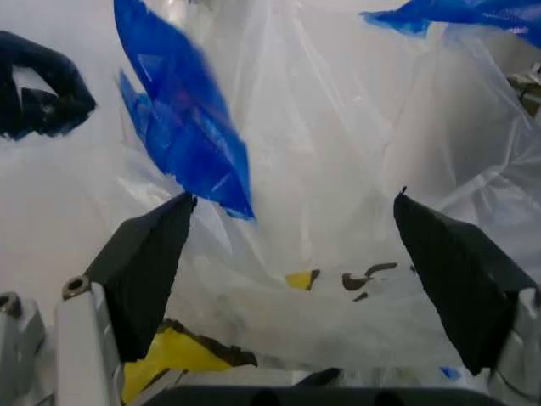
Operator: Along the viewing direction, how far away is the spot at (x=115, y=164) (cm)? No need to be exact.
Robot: 22 cm.
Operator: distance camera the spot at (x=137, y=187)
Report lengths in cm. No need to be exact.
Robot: 24 cm.
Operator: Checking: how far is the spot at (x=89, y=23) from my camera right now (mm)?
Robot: 182 mm.
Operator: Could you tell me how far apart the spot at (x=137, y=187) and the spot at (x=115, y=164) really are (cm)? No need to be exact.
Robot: 2 cm.
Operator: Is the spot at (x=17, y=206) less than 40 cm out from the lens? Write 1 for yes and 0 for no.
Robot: 1
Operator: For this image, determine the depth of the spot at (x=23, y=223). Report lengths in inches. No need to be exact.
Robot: 8 in.
